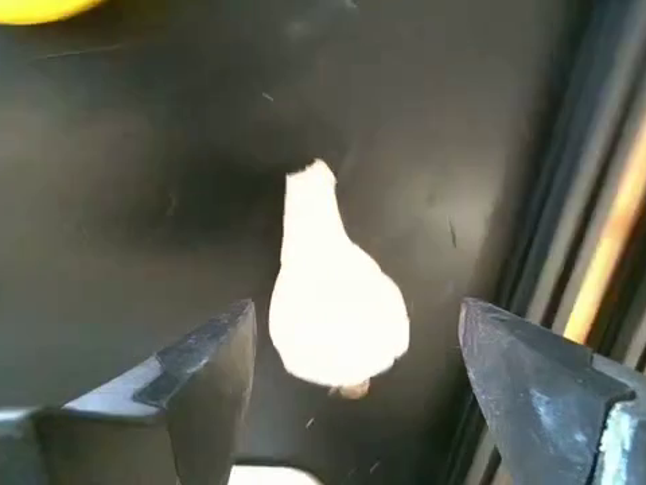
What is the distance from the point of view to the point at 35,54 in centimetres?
11.8

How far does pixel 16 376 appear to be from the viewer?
5.64 inches

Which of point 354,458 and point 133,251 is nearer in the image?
point 133,251

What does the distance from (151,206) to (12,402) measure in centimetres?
8.2

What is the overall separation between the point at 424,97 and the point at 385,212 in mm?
40

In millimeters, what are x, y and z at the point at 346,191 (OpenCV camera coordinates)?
(8, -17, 148)

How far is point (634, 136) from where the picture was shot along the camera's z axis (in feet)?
0.487

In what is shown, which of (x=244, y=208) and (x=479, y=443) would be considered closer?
(x=244, y=208)

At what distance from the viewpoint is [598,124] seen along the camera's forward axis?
0.144 m

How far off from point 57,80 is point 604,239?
0.189m

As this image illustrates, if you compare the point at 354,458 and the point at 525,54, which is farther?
the point at 354,458

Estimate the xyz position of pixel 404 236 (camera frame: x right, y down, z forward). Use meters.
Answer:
(0.029, -0.002, 0.157)

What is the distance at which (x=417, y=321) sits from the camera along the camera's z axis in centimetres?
16.9

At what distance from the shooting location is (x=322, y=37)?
132 millimetres

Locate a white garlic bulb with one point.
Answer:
(337, 303)

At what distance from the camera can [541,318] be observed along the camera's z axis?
16.5 cm

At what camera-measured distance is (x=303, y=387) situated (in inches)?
6.59

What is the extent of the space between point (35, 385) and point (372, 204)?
0.129 m
